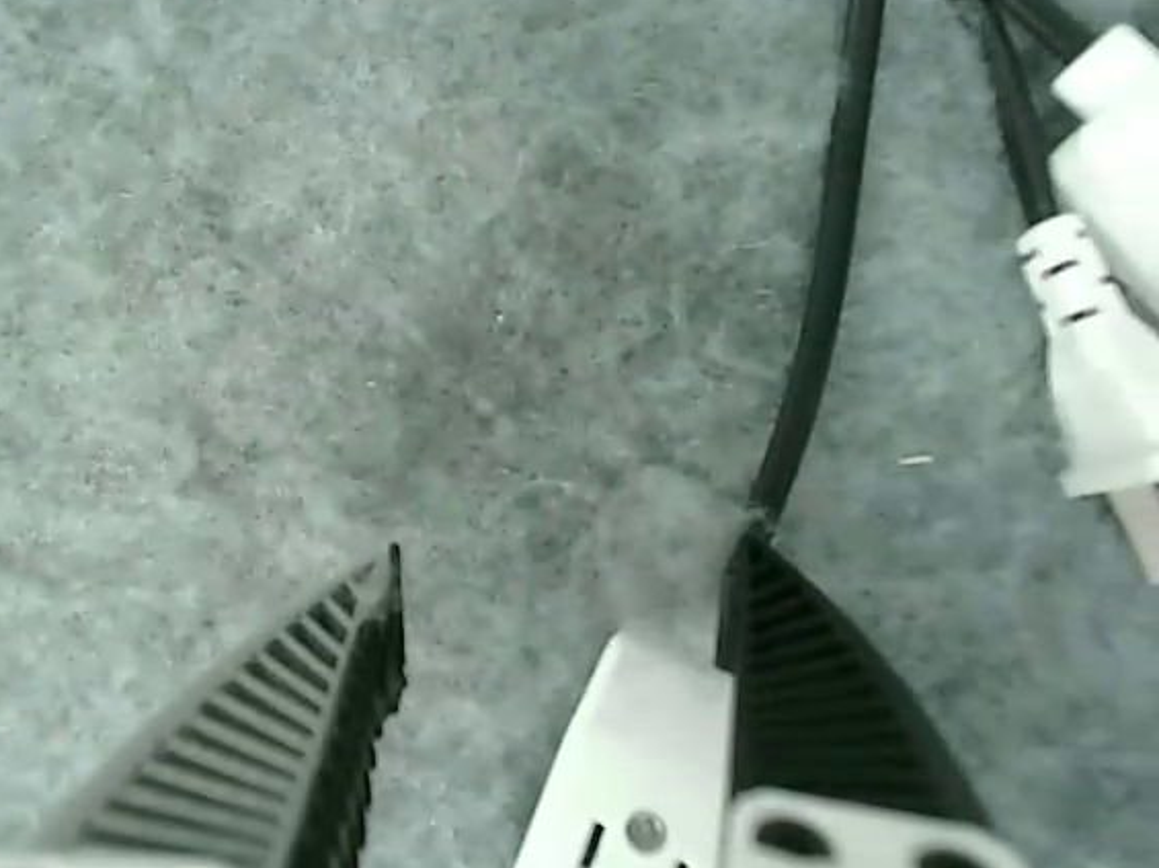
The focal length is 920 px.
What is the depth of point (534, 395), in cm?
15.3
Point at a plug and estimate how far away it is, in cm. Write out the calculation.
Location: (1102, 347)
Edges: (1073, 217), (1138, 557)
Apparent span = √((1138 - 1073)² + (557 - 217)²) = 346 px
Actual span ≈ 5.1 cm
Depth = focal length × actual span / apparent span = 920 × 5.1 / 346 = 13.6 cm
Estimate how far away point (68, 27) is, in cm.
17.0
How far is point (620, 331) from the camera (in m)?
0.151
